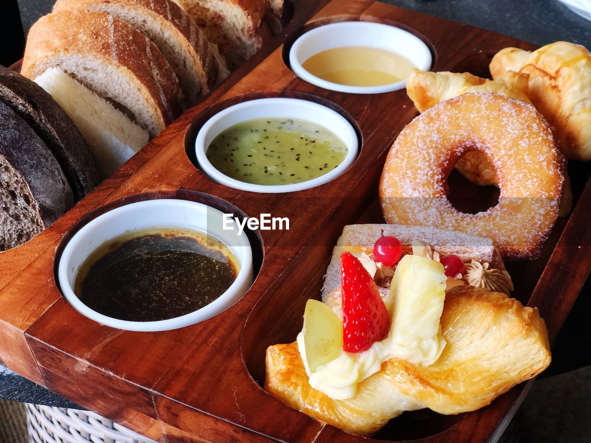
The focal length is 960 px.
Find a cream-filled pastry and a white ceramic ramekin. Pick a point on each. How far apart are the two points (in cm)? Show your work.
Cream-filled pastry: pixel (405, 338), depth ≈ 31.3 cm
White ceramic ramekin: pixel (155, 220), depth ≈ 39.5 cm
Difference across the image ≈ 10.1 cm
Depth difference = 39.5 − 31.3 = 8.2 cm
Distance = √(difference across the image² + depth difference²) = √(10.1² + 8.2²) = 13.0 cm
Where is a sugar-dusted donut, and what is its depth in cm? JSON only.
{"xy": [503, 151], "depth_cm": 39.7}
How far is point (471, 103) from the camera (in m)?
0.40
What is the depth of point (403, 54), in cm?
49.7
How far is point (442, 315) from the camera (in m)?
0.32
